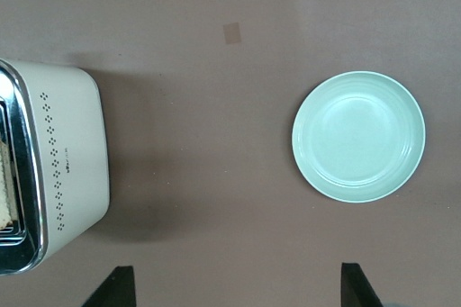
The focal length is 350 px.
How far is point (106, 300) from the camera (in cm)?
12.3
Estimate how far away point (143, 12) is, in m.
0.528
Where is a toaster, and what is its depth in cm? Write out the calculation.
Location: (41, 109)
Opposite edges: (40, 64), (40, 263)
Size in the image = 263 - 64 = 199 px
True size: about 23.6 cm
Distance = focal length * true size / size in the image = 350 * 23.6 / 199 = 41.5 cm
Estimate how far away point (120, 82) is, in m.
0.543
